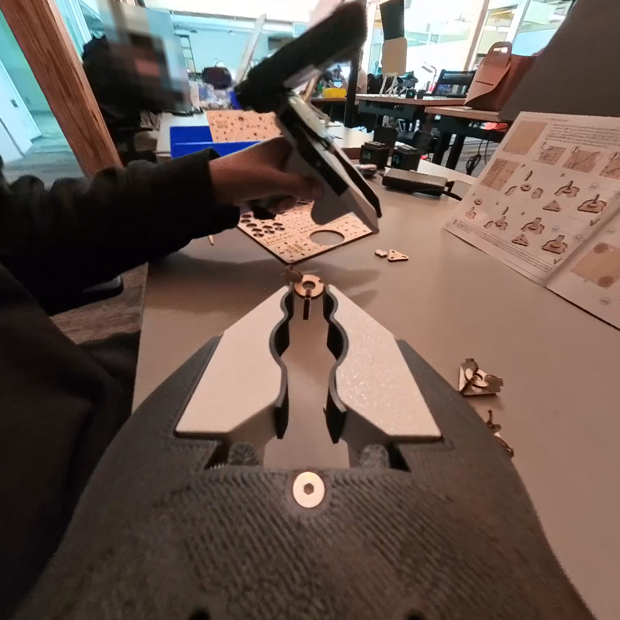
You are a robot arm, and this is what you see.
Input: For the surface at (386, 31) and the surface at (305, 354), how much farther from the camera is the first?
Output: Depth difference is 1.932 m.
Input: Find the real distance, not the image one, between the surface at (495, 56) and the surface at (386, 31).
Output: That's roughly 1.039 m.
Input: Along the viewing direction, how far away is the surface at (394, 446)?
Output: Approximately 0.062 m.
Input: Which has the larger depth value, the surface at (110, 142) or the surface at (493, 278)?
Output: The surface at (110, 142) is deeper.
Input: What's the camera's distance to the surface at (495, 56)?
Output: Somewhere near 1.643 m.
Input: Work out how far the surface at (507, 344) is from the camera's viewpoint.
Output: Roughly 0.243 m.
